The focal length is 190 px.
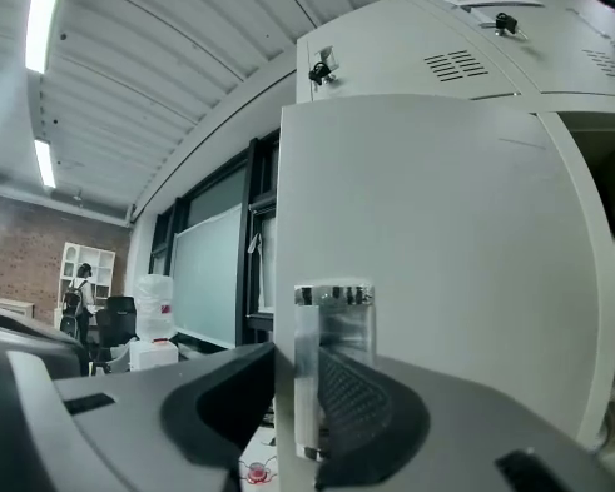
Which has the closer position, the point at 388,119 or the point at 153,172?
the point at 388,119

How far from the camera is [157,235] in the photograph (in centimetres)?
289.4

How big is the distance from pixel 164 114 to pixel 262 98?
3.754 ft

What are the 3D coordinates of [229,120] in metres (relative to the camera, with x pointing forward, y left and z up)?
(1.422, 0.666, 1.108)

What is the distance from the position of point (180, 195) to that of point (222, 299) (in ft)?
6.605

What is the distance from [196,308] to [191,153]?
1.663 metres

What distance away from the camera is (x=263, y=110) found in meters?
1.346

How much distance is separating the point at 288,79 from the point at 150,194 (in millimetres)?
2759

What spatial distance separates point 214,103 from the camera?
57.86 inches

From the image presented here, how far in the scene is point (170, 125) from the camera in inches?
62.83

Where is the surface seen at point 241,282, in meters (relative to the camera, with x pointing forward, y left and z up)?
(1.251, 0.460, -0.252)

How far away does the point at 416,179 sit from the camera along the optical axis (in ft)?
0.401

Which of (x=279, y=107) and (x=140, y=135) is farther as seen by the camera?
(x=140, y=135)

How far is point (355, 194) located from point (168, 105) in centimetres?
230.0

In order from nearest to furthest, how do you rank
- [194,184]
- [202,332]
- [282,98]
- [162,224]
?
1. [282,98]
2. [202,332]
3. [194,184]
4. [162,224]

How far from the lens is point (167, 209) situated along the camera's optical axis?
113.17 inches

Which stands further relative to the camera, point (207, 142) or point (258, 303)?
point (207, 142)

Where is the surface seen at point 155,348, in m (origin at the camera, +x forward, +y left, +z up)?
(0.934, 0.995, -0.673)

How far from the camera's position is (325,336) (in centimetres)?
10.4

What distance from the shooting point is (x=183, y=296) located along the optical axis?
1929 millimetres

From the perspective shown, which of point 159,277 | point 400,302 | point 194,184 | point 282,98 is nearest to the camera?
point 400,302

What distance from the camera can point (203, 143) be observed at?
5.337 feet

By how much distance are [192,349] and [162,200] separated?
7.845 ft
